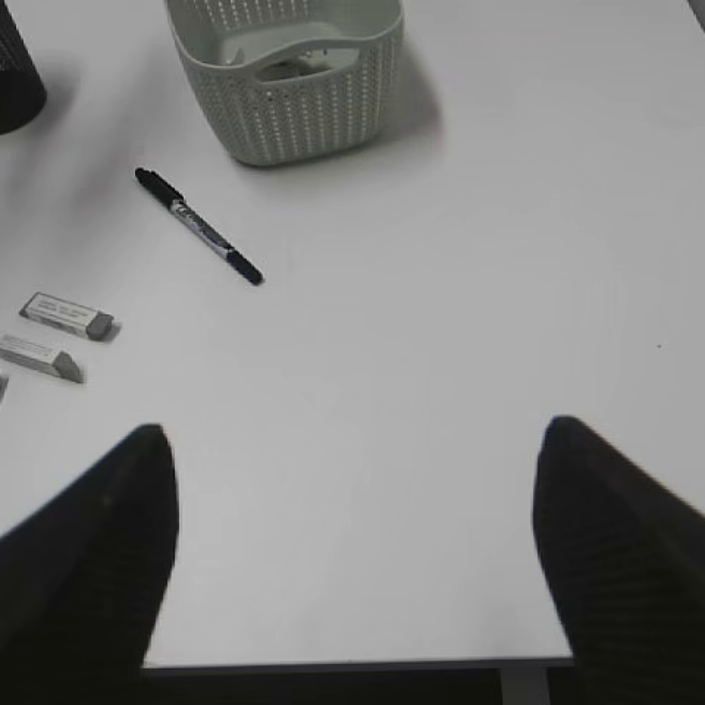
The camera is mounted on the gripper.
Could the gripper sweep through the whole left half of the photo and hit the eraser @ (77, 319)?
Yes.
If the gripper moved left, as seen from its wrist camera, would that carry it toward the eraser @ (77, 319)?
Yes.
